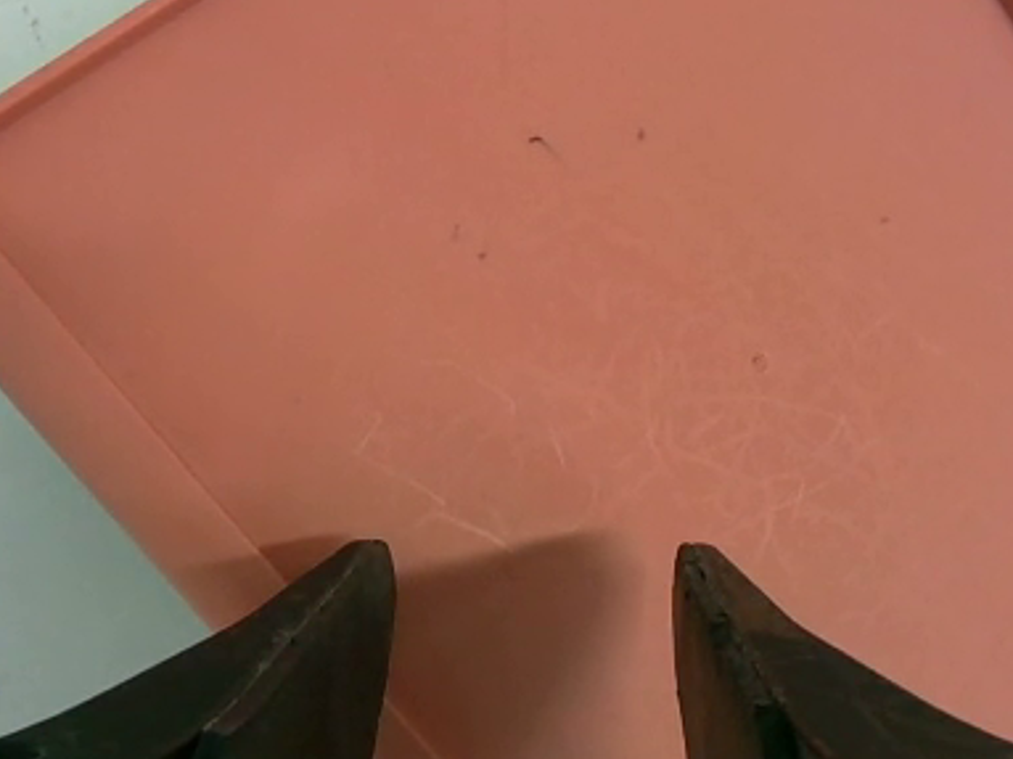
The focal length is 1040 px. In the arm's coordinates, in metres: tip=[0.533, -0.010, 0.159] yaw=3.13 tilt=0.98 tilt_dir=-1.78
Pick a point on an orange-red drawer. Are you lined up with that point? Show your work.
Orange-red drawer: pixel (638, 279)
Going straight down, the gripper lands at: (508, 561)
Gap right in the picture ~ 0.020 m
Gap up in the picture ~ 0.045 m
Picture right, in the arm's axes = (cos(yaw), sin(yaw)) = (cos(3.13), sin(3.13)) = (-1.000, 0.012)
Picture up, in the arm's axes = (-sin(yaw), cos(yaw)) = (-0.012, -1.000)
Move = gap right * picture right + gap up * picture up = 0.020 * (-1.000, 0.012) + 0.045 * (-0.012, -1.000) = (-0.021, -0.045) m
Goal = tip + move = (0.533, -0.010) + (-0.021, -0.045) = (0.512, -0.055) m
Distance to move = sqrt((-0.021)**2 + (-0.045)**2) = 0.050 m
Lined up (within 0.02 m)? 0.050 >= 0.02, so no
